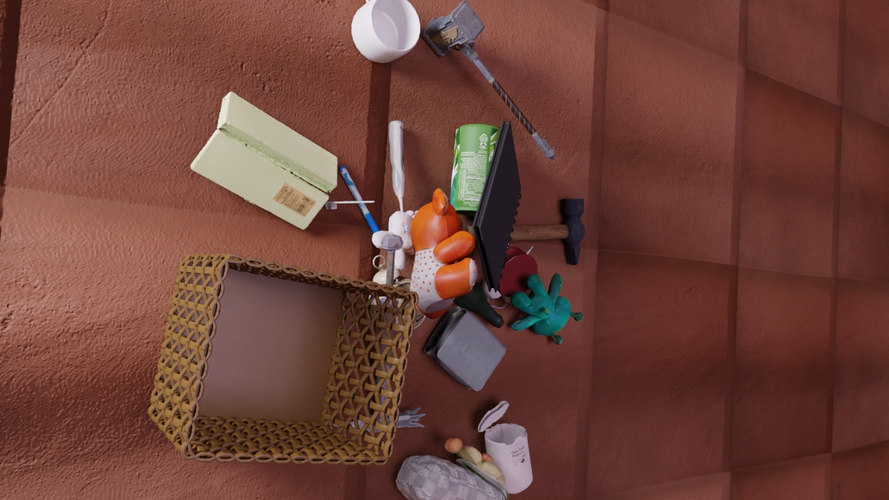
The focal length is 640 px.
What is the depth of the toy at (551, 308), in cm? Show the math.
Edge pixels: (517, 320), (581, 320)
Real size across the line of sight ≈ 11.7 cm
Apparent size = 581 - 517 = 64 px
Depth = focal length * real size / apparent size = 640 * 11.7 / 64 = 117.0 cm
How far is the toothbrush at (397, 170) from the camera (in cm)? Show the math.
Edge pixels: (396, 120), (401, 221)
Real size across the line of sight ≈ 16.1 cm
Apparent size = sqrt((401 - 396)^2 + (221 - 120)^2) = 101 px
Depth = focal length * real size / apparent size = 640 * 16.1 / 101 = 102.0 cm
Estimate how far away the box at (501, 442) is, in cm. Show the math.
Edge pixels: (487, 411), (528, 487)
Real size across the line of sight ≈ 15.1 cm
Apparent size = sqrt((528 - 487)^2 + (487 - 411)^2) = 86 px
Depth = focal length * real size / apparent size = 640 * 15.1 / 86 = 112.4 cm
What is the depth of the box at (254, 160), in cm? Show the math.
Edge pixels: (213, 133), (328, 197)
Real size across the line of sight ≈ 18.5 cm
Apparent size = sqrt((328 - 213)^2 + (197 - 133)^2) = 132 px
Depth = focal length * real size / apparent size = 640 * 18.5 / 132 = 89.7 cm
